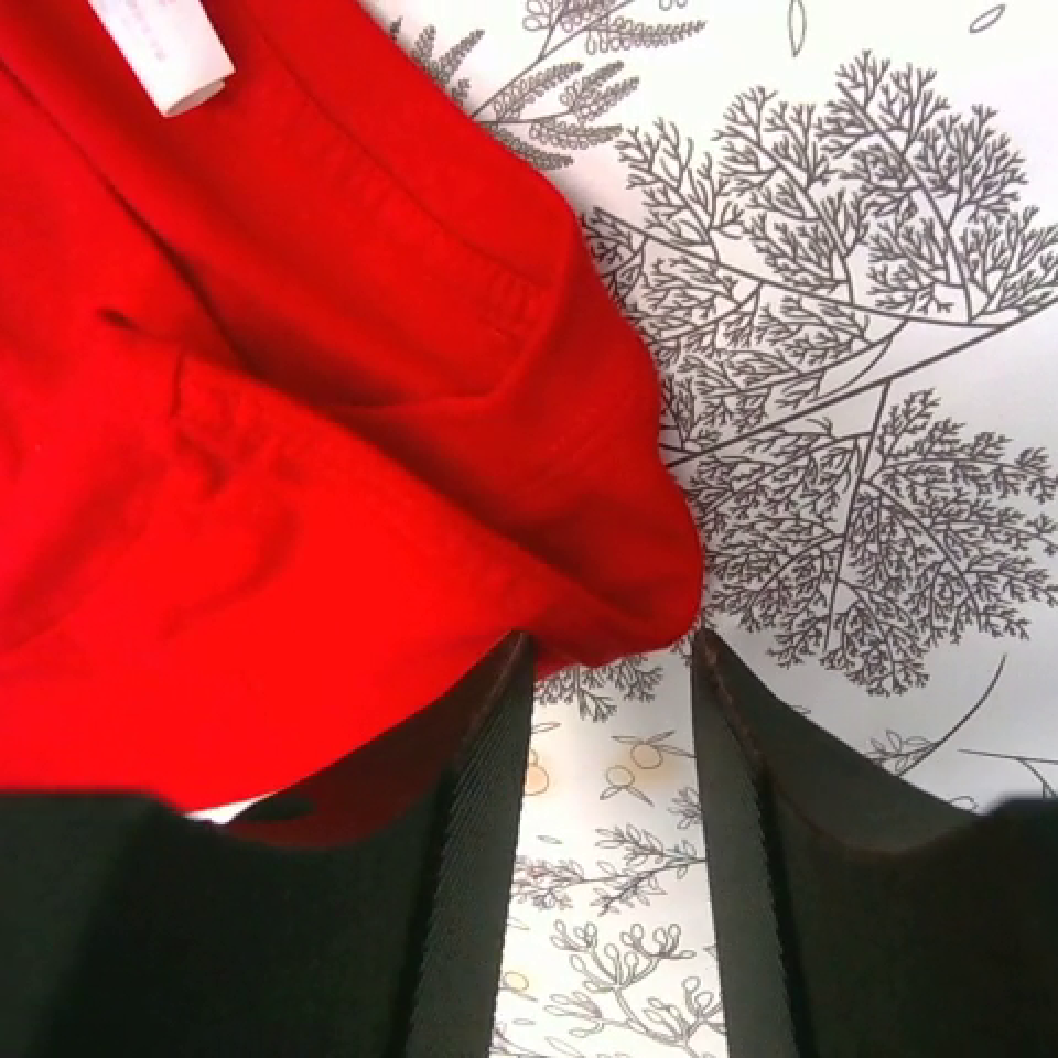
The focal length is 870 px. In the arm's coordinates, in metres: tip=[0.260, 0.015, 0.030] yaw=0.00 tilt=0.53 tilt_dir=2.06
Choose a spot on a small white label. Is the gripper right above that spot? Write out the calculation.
Small white label: pixel (168, 42)
Going straight down, the gripper lands at: (626, 620)
Offset right in the image ≈ -0.072 m
Offset up in the image ≈ 0.095 m
Image right, in the arm's axes = (cos(yaw), sin(yaw)) = (cos(0.00), sin(0.00)) = (1.000, 0.000)
Image up, in the arm's axes = (-sin(yaw), cos(yaw)) = (0.000, 1.000)
Move = offset right × image right + offset up × image up = -0.072 × (1.000, 0.000) + 0.095 × (0.000, 1.000) = (-0.072, 0.095) m
Goal = tip + move = (0.260, 0.015) + (-0.072, 0.095) = (0.188, 0.110) m
Distance to move = √((-0.072)² + 0.095²) = 0.119 m
Lined up (within 0.02 m)? 0.119 ≥ 0.02, so no
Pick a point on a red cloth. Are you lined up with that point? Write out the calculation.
Red cloth: pixel (287, 395)
Going straight down, the gripper lands at: (626, 620)
Offset right in the image ≈ -0.062 m
Offset up in the image ≈ 0.039 m
Image right, in the arm's axes = (cos(yaw), sin(yaw)) = (cos(0.00), sin(0.00)) = (1.000, 0.000)
Image up, in the arm's axes = (-sin(yaw), cos(yaw)) = (0.000, 1.000)
Move = offset right × image right + offset up × image up = -0.062 × (1.000, 0.000) + 0.039 × (0.000, 1.000) = (-0.062, 0.039) m
Goal = tip + move = (0.260, 0.015) + (-0.062, 0.039) = (0.198, 0.054) m
Distance to move = √((-0.062)² + 0.039²) = 0.073 m
Lined up (within 0.02 m)? 0.073 ≥ 0.02, so no
